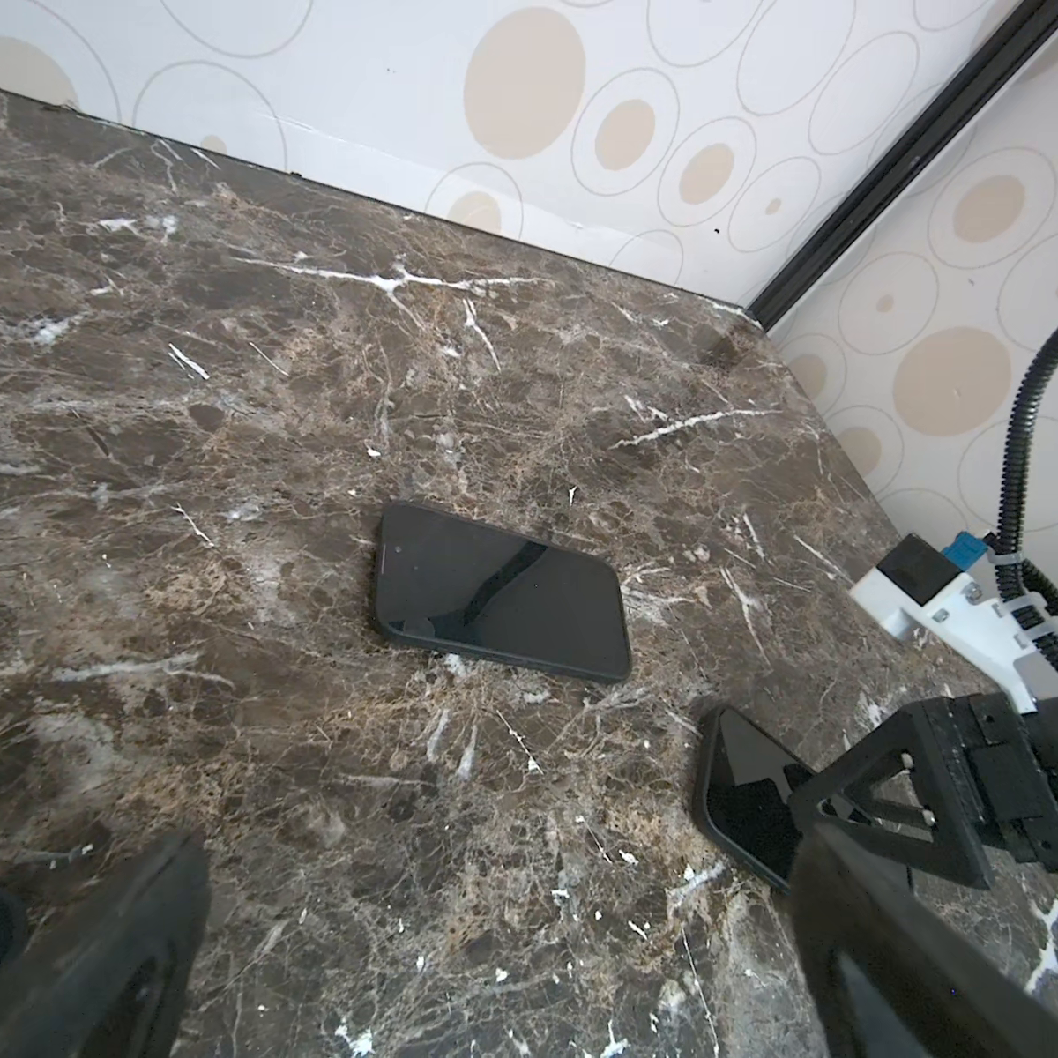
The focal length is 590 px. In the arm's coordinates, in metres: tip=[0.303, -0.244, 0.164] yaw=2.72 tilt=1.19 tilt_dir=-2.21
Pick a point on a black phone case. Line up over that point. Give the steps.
Black phone case: pixel (398, 637)
Where the gripper would land: (278, 959)
Offset right in the picture ≈ 0.027 m
Offset up in the picture ≈ 0.115 m
Picture right, in the arm's axes = (cos(yaw), sin(yaw)) = (cos(2.72), sin(2.72)) = (-0.912, 0.409)
Picture up, in the arm's axes = (-sin(yaw), cos(yaw)) = (-0.409, -0.912)
Move = offset right × picture right + offset up × picture up = 0.027 × (-0.912, 0.409) + 0.115 × (-0.409, -0.912) = (-0.072, -0.094) m
Goal = tip + move = (0.303, -0.244) + (-0.072, -0.094) = (0.231, -0.338) m
Distance to move = √((-0.072)² + (-0.094)²) = 0.118 m
Lined up before the move (within 0.02 m)? 0.118 ≥ 0.02, so no
